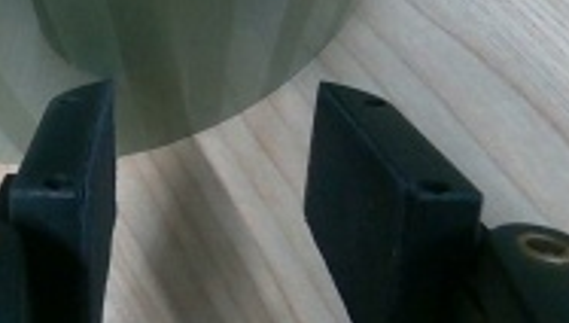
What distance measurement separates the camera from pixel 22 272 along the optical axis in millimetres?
62

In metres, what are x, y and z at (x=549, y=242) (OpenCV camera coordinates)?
(0.027, 0.008, 0.076)

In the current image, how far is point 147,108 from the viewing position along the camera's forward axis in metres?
0.122

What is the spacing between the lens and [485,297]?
0.245 ft

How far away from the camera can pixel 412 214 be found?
77mm

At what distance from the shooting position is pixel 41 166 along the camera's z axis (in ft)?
0.236

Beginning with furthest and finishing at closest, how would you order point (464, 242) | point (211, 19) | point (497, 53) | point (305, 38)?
point (497, 53) → point (305, 38) → point (211, 19) → point (464, 242)

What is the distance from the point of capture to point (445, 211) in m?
0.077

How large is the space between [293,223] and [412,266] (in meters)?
0.058

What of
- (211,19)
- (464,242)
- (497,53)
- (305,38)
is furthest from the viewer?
(497,53)

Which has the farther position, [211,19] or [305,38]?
[305,38]

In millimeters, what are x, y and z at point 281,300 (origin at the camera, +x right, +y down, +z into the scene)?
(-1, 26, 130)

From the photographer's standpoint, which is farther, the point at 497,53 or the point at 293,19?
the point at 497,53

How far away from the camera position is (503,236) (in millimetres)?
76

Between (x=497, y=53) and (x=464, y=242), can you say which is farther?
(x=497, y=53)

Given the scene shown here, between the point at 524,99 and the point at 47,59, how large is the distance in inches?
4.14

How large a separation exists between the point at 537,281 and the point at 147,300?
78 mm

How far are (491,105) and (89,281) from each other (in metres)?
0.103

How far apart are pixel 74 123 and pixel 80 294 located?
2.2cm

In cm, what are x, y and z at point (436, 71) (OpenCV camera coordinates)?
(3.2, -2.0, 15.2)

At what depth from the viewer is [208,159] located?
139mm

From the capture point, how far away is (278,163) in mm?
140
